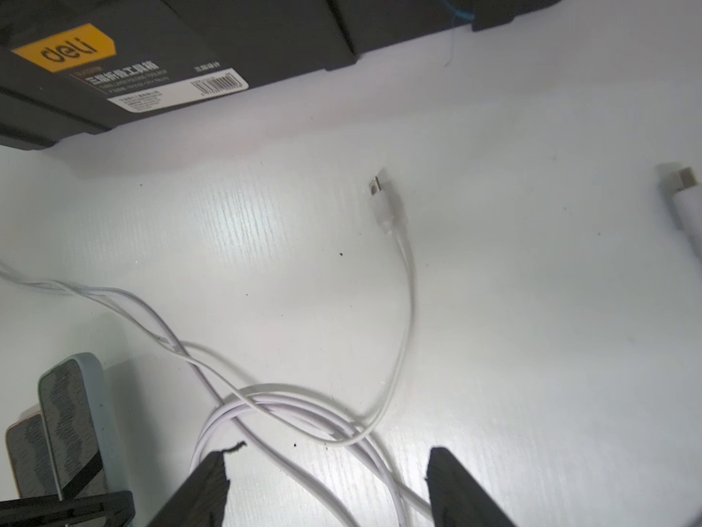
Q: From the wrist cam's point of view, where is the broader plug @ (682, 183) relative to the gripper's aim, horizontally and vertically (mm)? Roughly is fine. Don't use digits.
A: Right one hundred thirty-six millimetres, then up sixty-five millimetres.
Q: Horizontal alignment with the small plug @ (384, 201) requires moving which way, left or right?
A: Right.
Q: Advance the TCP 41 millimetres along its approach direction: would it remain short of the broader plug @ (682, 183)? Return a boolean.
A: True
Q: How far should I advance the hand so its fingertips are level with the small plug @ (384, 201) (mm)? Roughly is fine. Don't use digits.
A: One hundred five millimetres.
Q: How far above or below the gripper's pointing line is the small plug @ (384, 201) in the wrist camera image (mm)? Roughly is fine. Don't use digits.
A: Up fifty millimetres.
